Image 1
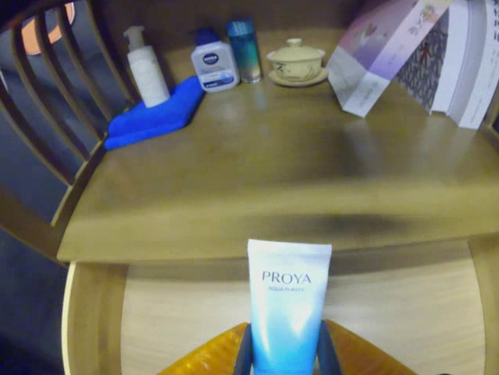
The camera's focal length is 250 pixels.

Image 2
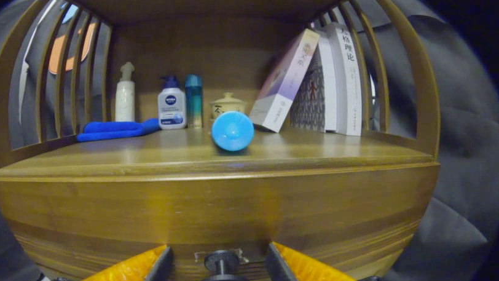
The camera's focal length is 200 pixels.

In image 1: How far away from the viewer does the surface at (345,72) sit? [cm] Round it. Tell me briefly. 27 centimetres.
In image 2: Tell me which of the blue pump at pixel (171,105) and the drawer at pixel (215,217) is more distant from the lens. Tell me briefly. The blue pump is the farther one.
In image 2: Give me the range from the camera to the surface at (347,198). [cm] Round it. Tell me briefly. Roughly 13 centimetres from the viewpoint.
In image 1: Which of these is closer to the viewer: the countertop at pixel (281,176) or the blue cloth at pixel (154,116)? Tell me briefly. The countertop is nearer.
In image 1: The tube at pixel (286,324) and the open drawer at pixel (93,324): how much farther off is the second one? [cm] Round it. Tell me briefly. About 11 centimetres.
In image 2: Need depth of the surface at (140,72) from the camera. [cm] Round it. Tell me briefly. Roughly 40 centimetres from the viewpoint.
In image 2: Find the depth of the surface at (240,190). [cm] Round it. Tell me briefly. The surface at (240,190) sits about 12 centimetres away.
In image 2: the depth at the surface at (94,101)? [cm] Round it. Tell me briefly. I'd estimate 33 centimetres.
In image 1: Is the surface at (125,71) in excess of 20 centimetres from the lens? yes
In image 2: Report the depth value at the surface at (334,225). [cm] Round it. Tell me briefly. Estimated at 14 centimetres.
